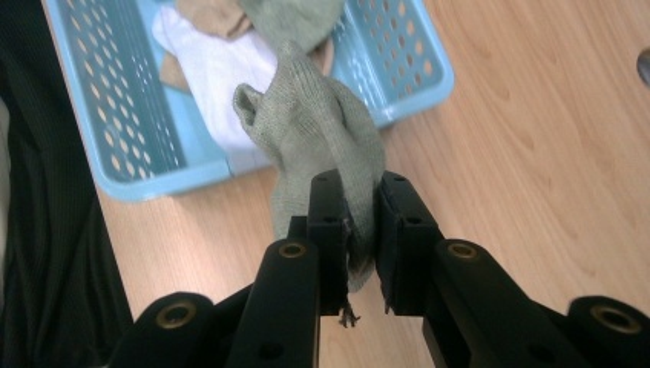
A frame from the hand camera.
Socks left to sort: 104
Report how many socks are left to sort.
104 socks
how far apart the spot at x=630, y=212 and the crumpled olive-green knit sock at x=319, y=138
~33.3 cm
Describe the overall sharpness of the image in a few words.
Slightly soft and grainy
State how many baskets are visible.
One basket
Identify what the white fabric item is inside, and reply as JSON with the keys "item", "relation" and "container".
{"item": "white fabric item", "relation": "in", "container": "blue plastic basket"}
